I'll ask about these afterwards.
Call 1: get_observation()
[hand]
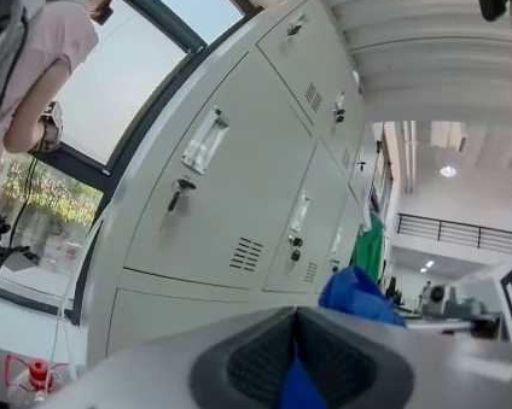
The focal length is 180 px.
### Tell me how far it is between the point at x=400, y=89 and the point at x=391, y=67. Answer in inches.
9.5

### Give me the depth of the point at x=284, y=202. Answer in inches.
16.7

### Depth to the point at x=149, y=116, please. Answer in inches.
32.4

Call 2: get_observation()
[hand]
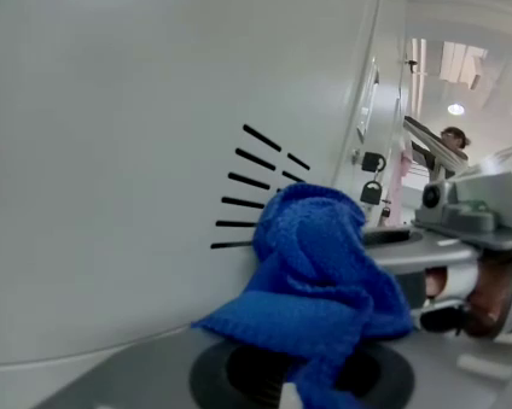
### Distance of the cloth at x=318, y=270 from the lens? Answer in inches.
2.5

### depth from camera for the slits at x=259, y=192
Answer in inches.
4.0

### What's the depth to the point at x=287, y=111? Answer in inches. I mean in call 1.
15.6

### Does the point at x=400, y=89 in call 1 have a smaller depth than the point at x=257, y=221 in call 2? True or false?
False

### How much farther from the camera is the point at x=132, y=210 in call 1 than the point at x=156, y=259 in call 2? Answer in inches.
6.3

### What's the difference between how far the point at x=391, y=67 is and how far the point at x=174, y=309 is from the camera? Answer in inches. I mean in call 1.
36.2

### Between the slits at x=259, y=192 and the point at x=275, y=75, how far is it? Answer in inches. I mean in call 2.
2.5

